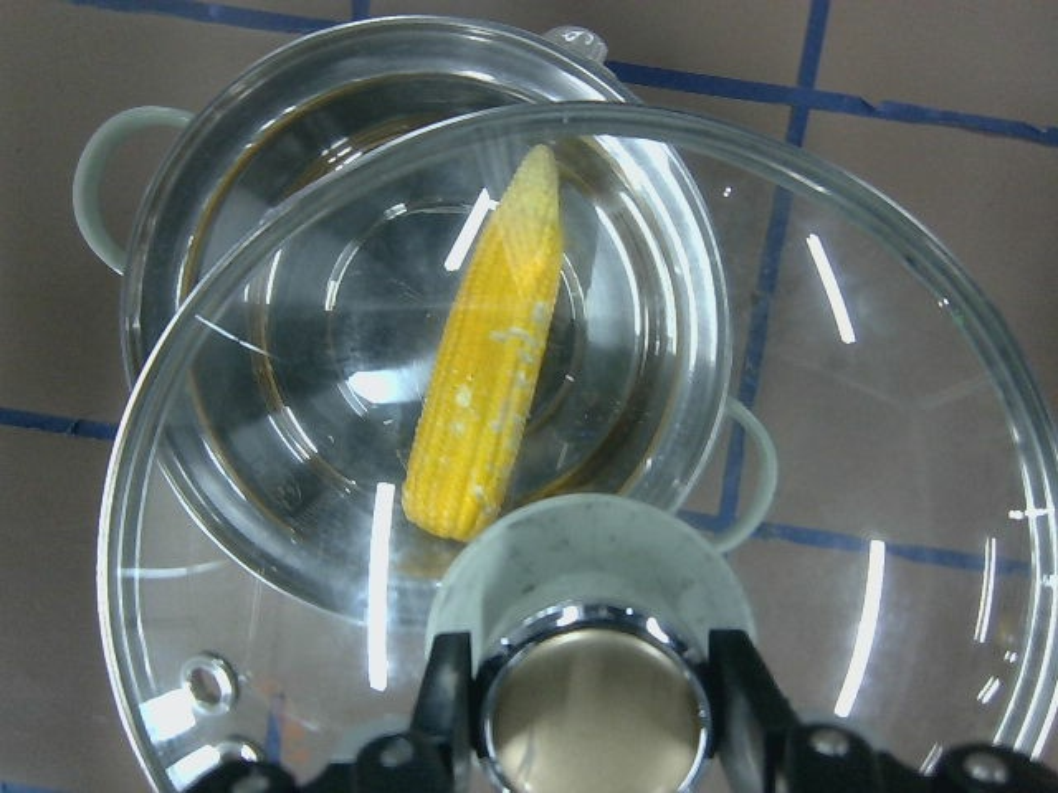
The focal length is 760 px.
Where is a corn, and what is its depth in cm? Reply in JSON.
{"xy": [490, 354], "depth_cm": 33.7}
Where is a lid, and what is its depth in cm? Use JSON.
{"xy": [895, 570], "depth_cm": 44.2}
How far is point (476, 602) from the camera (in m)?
0.156
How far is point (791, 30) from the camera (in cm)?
40.3
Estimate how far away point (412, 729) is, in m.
0.118
